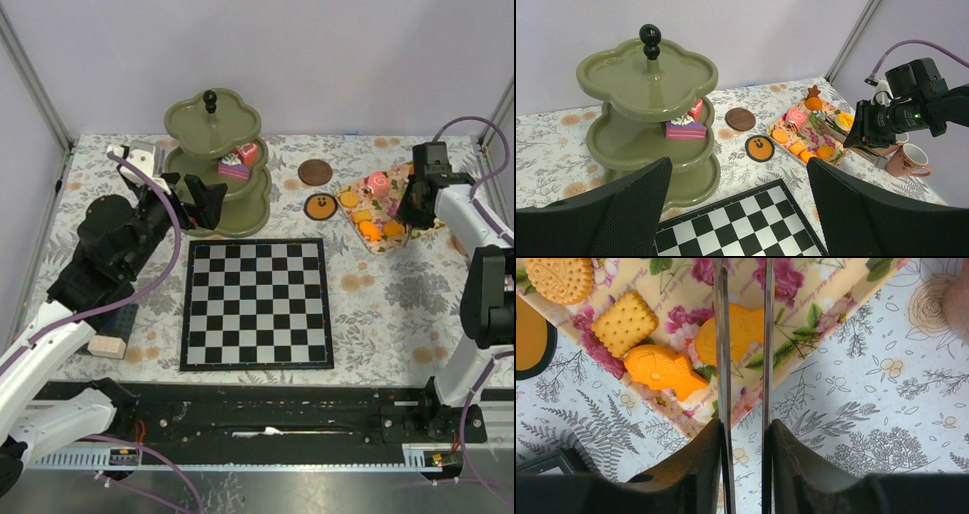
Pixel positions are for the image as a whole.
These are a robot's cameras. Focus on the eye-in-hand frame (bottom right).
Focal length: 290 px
the round biscuit at (557, 268) camera depth = 8 inches.
distance from camera to the square biscuit at (624, 322) = 8 inches.
the spot at (662, 265)/the spot at (960, 302) farther from lens = The spot at (662, 265).
